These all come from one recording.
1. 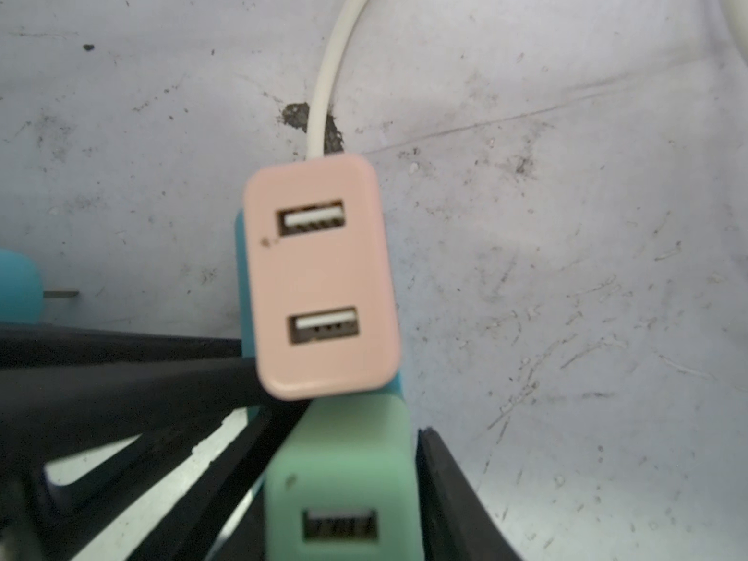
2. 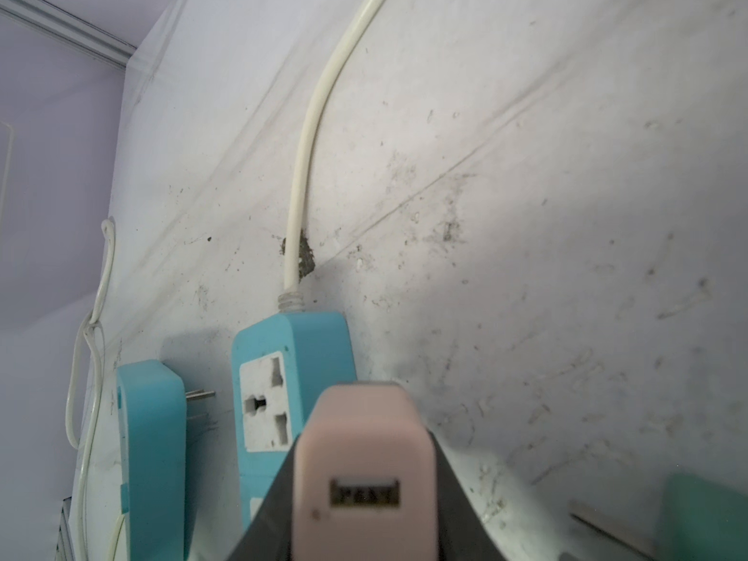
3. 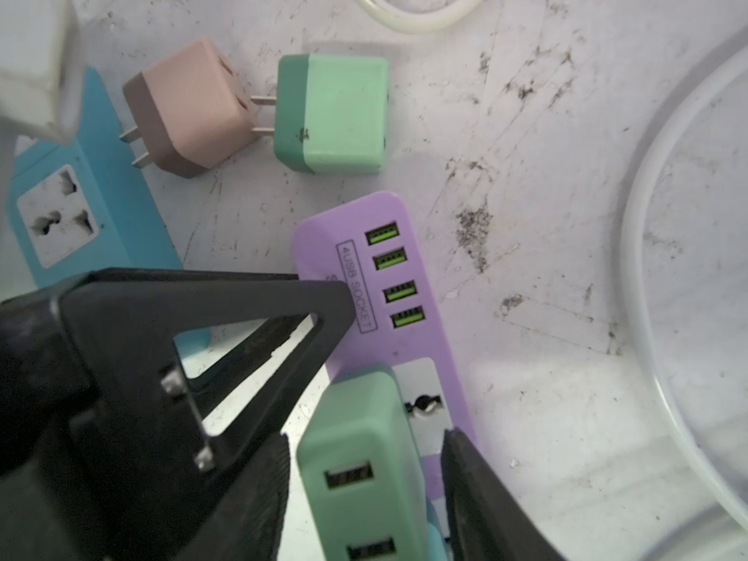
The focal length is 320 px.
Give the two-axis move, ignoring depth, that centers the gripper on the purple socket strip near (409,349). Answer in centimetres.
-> right by 1.9 centimeters, then up by 0.5 centimeters
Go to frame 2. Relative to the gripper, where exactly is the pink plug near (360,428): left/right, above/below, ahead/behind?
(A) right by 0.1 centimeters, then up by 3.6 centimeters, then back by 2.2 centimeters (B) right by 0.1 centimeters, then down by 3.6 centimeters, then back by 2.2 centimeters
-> A
